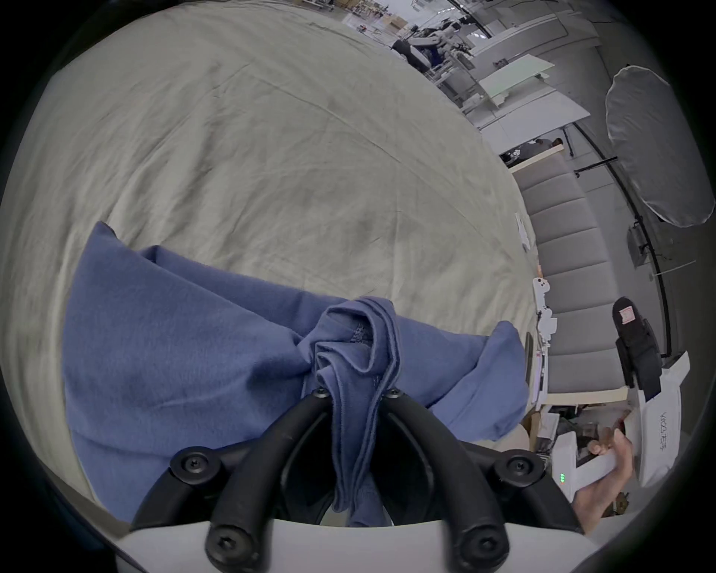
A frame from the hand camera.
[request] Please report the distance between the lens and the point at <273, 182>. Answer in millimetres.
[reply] 126 mm.
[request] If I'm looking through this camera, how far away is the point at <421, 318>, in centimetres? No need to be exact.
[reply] 18 cm.
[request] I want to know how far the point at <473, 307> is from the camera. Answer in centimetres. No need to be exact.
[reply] 25 cm.
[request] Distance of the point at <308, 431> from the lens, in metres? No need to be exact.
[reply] 0.06 m.
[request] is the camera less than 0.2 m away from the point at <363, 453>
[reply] Yes.
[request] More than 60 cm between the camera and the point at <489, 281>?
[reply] No.
